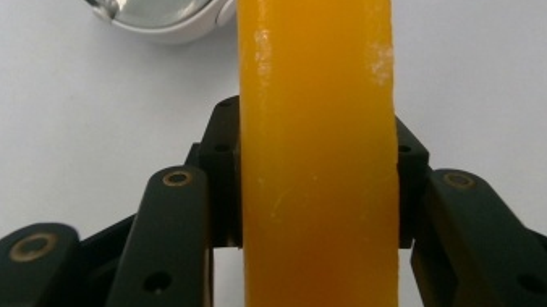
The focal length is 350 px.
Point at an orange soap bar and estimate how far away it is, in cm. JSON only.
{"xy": [316, 57], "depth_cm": 7.2}
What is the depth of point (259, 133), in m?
0.074
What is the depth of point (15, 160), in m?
0.194
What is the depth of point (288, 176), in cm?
7.2
